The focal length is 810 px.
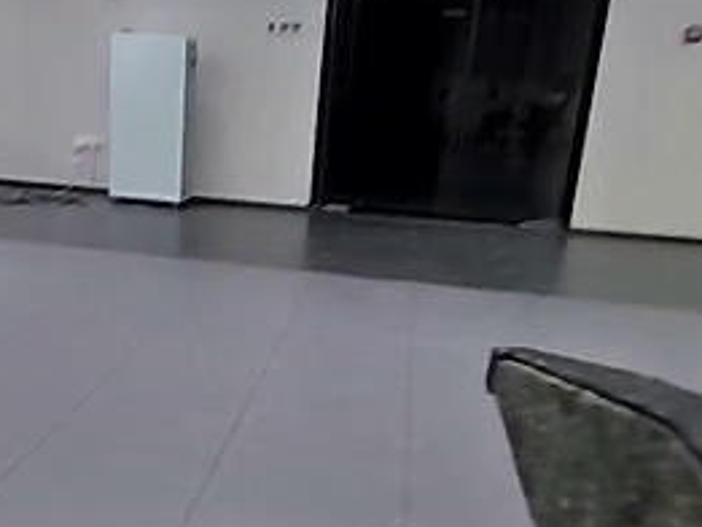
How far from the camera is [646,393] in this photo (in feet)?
0.269

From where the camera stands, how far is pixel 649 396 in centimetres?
8.1

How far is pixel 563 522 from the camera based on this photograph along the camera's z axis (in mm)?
89

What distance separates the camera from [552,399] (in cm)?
9.2
